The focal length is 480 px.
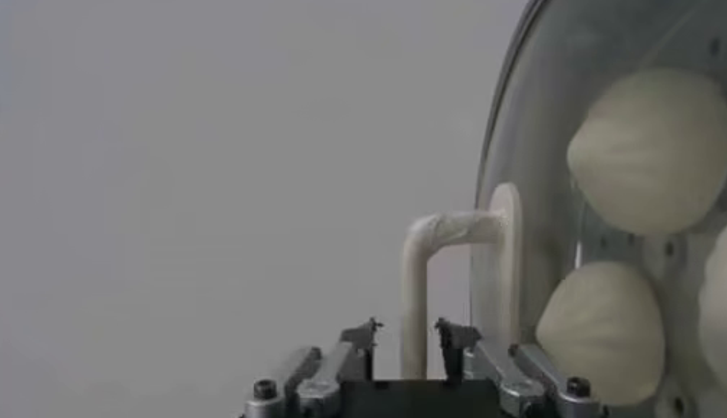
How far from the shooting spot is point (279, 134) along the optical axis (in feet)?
1.71

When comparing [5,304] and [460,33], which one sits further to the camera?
[460,33]

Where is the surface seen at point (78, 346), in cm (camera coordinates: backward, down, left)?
(-44.7, 12.9, 26.6)

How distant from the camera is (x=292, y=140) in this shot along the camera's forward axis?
52.0 centimetres

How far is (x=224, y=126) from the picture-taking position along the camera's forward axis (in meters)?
0.52

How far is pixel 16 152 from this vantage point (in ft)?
1.58

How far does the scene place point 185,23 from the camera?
54.2cm

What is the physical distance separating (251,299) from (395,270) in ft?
0.49

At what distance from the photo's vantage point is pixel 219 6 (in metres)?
0.56

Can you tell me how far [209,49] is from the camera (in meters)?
0.54

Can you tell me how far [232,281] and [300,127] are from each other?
0.18m

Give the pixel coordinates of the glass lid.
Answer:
(554, 74)

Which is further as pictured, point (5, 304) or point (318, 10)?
point (318, 10)

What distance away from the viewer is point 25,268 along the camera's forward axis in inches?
18.03

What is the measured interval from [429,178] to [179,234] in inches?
10.43

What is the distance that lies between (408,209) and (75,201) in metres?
0.33

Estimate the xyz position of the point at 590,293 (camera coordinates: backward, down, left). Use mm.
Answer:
(-249, 45, -123)
